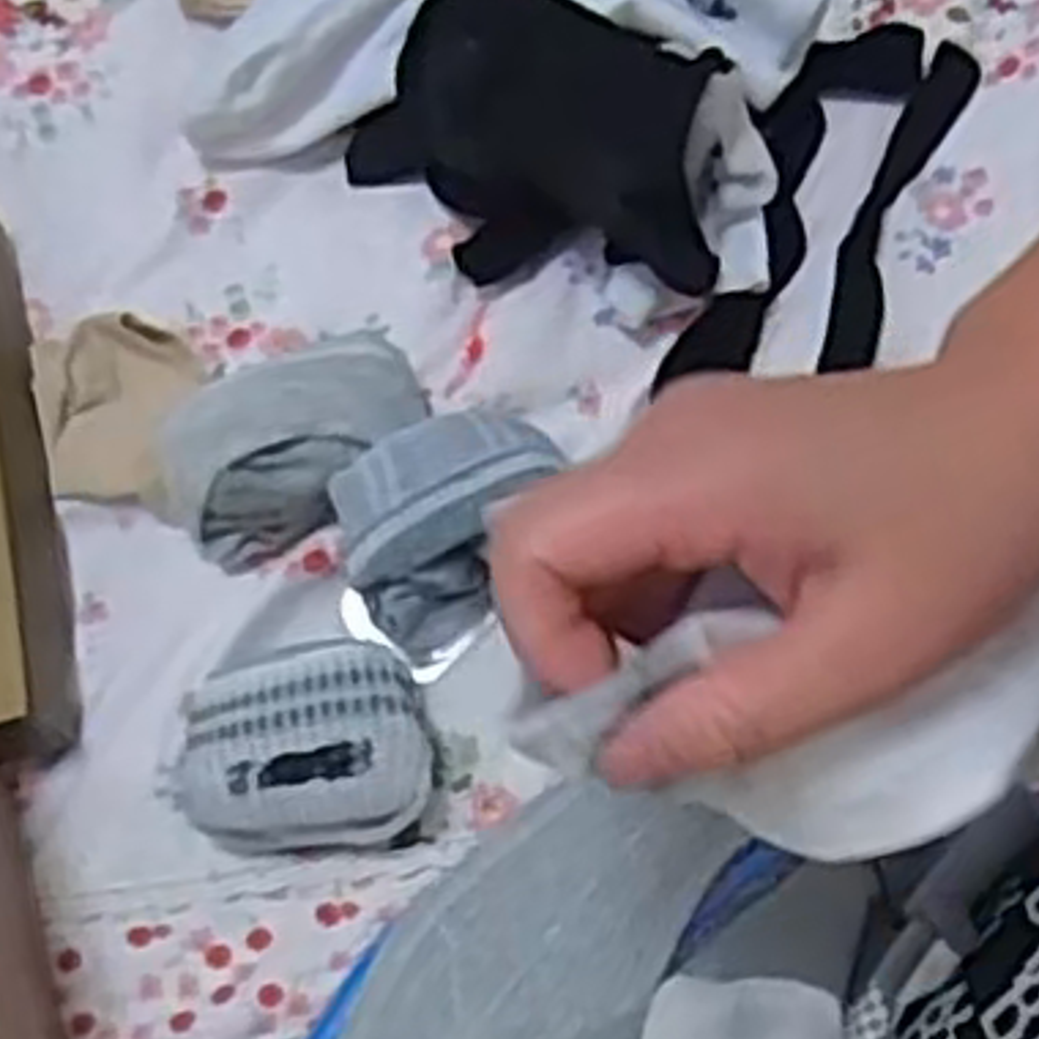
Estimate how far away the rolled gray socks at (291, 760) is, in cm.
53.8
